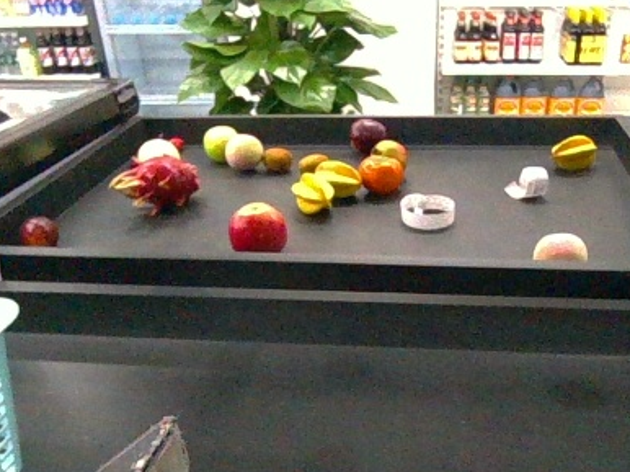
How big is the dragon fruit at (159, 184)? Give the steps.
Actual size: about 13.1 cm
Edge pixels: (128, 195), (196, 172)
Size in the image = sqrt((196 - 128)^2 + (195 - 172)^2) = 72 px
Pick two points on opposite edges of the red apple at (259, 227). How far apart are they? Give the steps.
Actual size: about 9.1 cm
Edge pixels: (229, 227), (286, 227)
Size in the image = 286 - 229 = 57 px
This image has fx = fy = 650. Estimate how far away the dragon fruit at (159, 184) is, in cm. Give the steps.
Depth = focal length * actual size / size in the image = 650 * 13.1 / 72 = 118.3 cm
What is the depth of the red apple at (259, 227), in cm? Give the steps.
Depth = focal length * actual size / size in the image = 650 * 9.1 / 57 = 103.8 cm
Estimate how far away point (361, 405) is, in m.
0.741
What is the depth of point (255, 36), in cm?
215.3
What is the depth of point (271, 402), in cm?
75.0
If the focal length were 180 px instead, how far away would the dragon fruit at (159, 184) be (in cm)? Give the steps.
Depth = focal length * actual size / size in the image = 180 * 13.1 / 72 = 32.8 cm
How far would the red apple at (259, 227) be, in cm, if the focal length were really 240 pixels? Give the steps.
Depth = focal length * actual size / size in the image = 240 * 9.1 / 57 = 38.3 cm
